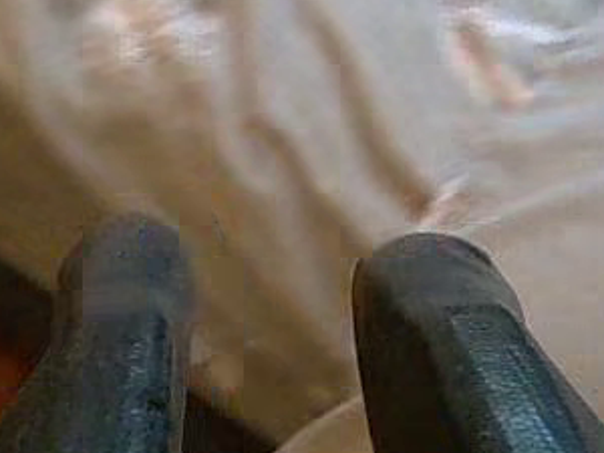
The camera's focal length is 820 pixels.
Behind the spot at pixel (321, 449), at a greater camera distance, sits the spot at pixel (592, 111), by 5.1 cm.
When the spot at pixel (184, 212) and the spot at pixel (580, 258) are compared by camera distance, the farther is the spot at pixel (184, 212).
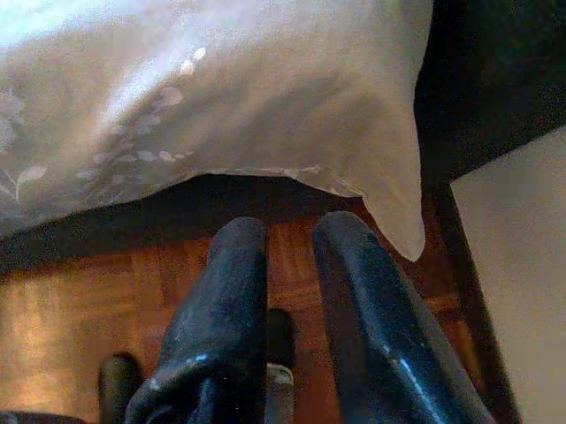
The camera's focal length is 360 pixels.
Behind the spot at pixel (225, 124), at a greater camera distance, sits the spot at pixel (61, 314), by 43.9 cm.
When the spot at pixel (195, 158) and the spot at pixel (347, 87) are compared by camera distance, the farther is the spot at pixel (195, 158).
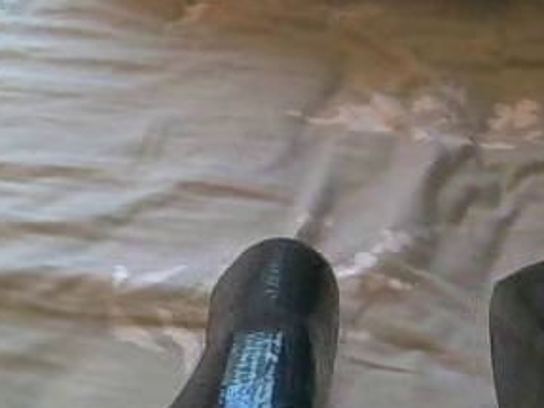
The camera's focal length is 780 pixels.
When the spot at pixel (99, 137) and the spot at pixel (205, 264) are compared by camera distance, the farther is the spot at pixel (99, 137).
